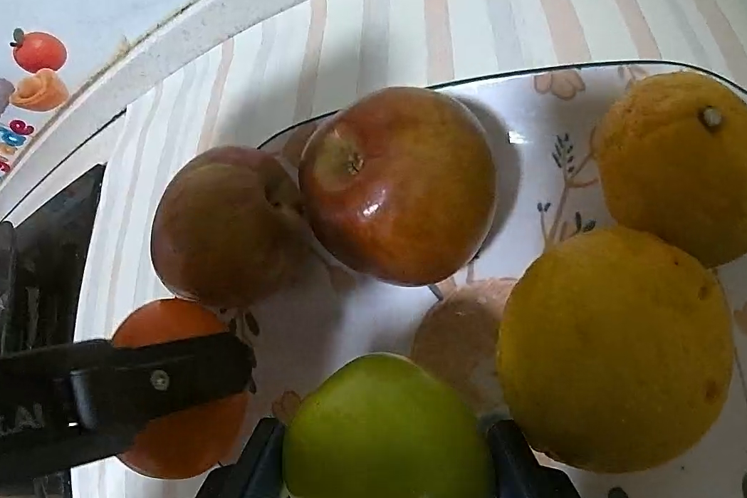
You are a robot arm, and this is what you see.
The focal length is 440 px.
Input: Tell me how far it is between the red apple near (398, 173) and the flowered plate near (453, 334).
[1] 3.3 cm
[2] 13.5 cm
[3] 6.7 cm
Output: 3
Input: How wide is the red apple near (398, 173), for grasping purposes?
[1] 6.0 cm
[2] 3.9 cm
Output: 1
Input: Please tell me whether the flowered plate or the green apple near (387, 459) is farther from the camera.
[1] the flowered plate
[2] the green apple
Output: 1
